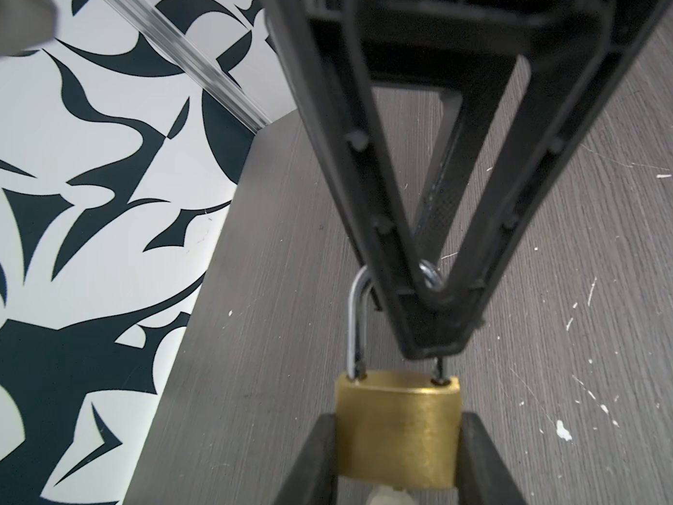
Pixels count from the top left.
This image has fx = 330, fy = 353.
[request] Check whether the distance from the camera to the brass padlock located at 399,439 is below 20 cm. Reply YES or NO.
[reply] YES.
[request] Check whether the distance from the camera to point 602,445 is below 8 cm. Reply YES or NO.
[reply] NO.
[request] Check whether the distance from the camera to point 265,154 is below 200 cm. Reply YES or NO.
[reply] YES.
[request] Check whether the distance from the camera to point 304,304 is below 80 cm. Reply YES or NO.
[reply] YES.
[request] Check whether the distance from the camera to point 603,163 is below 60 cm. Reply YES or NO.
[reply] YES.
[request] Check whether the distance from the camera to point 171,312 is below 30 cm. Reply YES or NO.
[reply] NO.
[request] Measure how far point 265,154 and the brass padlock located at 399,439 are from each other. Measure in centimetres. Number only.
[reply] 64.3
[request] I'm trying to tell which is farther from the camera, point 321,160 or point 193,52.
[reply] point 193,52
